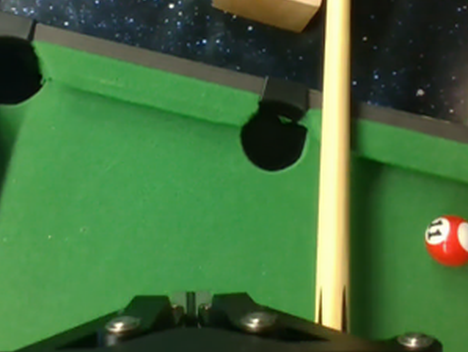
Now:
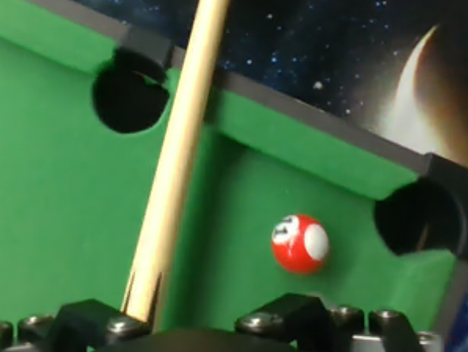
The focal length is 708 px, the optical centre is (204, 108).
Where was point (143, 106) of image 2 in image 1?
[284, 143]
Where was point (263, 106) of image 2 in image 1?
[396, 127]
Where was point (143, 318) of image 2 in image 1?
[337, 326]
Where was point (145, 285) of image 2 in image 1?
[333, 298]
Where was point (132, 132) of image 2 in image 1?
[282, 169]
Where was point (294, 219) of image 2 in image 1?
[443, 220]
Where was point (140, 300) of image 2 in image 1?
[332, 312]
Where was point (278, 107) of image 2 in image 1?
[410, 126]
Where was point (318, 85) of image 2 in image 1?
[420, 92]
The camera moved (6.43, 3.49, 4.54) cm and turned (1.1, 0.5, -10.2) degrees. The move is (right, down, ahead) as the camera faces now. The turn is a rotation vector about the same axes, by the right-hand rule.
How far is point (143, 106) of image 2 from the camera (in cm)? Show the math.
In image 1: (284, 143)
Lens distortion: small
With the camera's turn undone = (284, 143) rotated by (-1.1, -0.5, 10.2) degrees = (269, 170)
Parallax in x = 269 - 143 = 126 px
Pixels from centre = 269 - 204 = 65 px
Depth = (focal length * move right - pixels from centre * move ahead) / parallax = (708 * 6.43 - 65 * 4.54) / 126 = (4552.44 - 295.1) / 126 = 4257.34 / 126 = 33.8 cm
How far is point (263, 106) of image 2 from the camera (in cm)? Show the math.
In image 1: (396, 127)
Lens distortion: small
With the camera's turn undone = (396, 127) rotated by (-1.1, -0.5, 10.2) degrees = (382, 174)
Parallax in x = 382 - 263 = 119 px
Pixels from centre = 382 - 204 = 178 px
Depth = (focal length * move right - pixels from centre * move ahead) / parallax = (708 * 6.43 - 178 * 4.54) / 119 = (4552.44 - 808.12) / 119 = 3744.32 / 119 = 31.5 cm
